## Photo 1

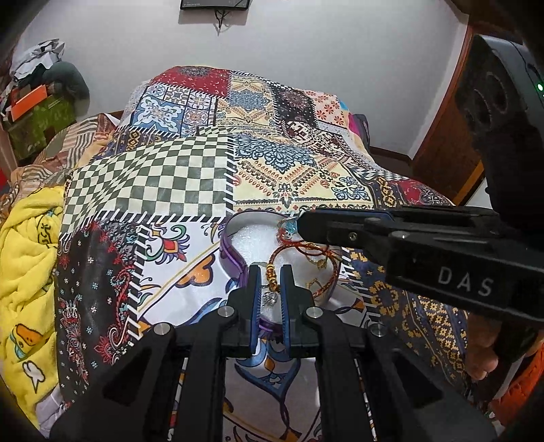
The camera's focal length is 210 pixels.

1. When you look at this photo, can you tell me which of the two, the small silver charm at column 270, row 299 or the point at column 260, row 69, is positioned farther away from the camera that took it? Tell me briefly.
the point at column 260, row 69
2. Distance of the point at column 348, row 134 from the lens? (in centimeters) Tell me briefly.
I'd estimate 64.9 cm.
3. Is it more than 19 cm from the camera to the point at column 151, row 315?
no
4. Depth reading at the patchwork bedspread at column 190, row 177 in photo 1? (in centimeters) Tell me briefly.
Looks like 21.2 cm.
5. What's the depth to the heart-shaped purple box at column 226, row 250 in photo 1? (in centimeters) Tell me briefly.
Roughly 14.8 cm.
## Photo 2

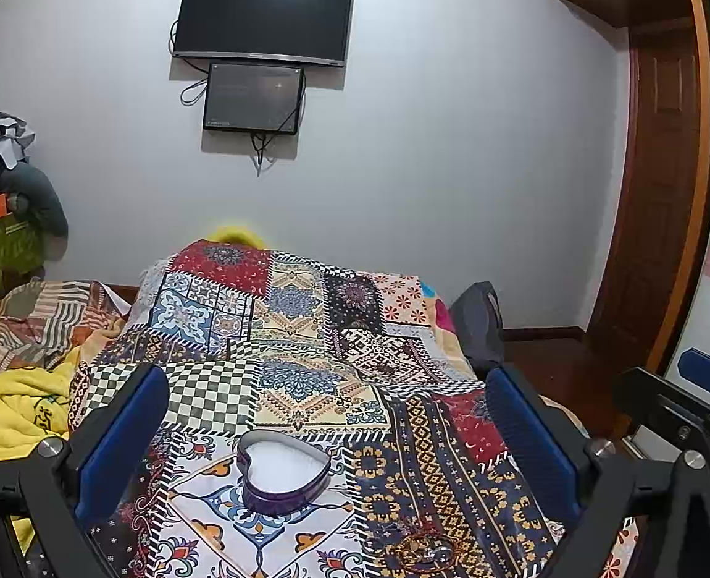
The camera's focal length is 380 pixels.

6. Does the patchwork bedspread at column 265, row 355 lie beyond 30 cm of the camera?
yes
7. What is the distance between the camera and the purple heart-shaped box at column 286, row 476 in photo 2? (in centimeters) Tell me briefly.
I'd say 35.3 cm.
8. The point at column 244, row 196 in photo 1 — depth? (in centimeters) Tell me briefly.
Roughly 21.7 cm.
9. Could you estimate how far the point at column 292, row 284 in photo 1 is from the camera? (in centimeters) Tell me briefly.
It's 9.9 cm away.
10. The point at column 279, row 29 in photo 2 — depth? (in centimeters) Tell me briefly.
About 126.2 cm.
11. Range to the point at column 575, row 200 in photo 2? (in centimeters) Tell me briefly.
Depth: 187.4 cm.
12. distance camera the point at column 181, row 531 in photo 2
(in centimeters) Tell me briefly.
That's 27.2 cm.
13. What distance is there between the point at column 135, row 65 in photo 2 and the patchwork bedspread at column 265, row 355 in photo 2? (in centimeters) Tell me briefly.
About 149.5 cm, straight-line.
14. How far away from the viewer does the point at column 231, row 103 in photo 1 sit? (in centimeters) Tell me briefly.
It's about 52.3 cm away.
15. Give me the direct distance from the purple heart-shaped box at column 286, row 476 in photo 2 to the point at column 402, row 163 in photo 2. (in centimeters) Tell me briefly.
Looks like 151.5 cm.
